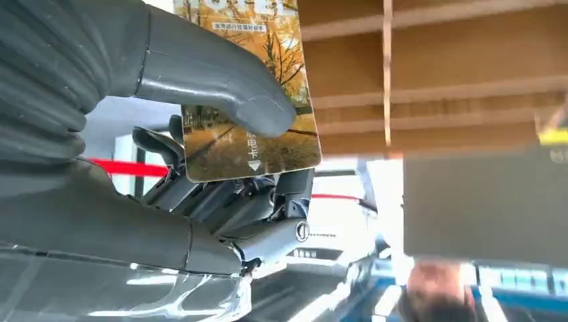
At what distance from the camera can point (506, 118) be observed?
0.19m

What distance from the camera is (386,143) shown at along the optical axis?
9.28 inches

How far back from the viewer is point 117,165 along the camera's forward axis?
0.97m

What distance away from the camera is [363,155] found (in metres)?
0.25

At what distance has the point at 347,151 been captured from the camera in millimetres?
249

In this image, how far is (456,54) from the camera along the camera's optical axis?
0.18 m

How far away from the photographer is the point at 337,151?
25.1 cm

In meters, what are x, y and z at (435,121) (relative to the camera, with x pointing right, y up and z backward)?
(0.108, 0.030, -0.206)

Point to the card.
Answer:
(232, 151)

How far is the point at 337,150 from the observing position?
0.25m
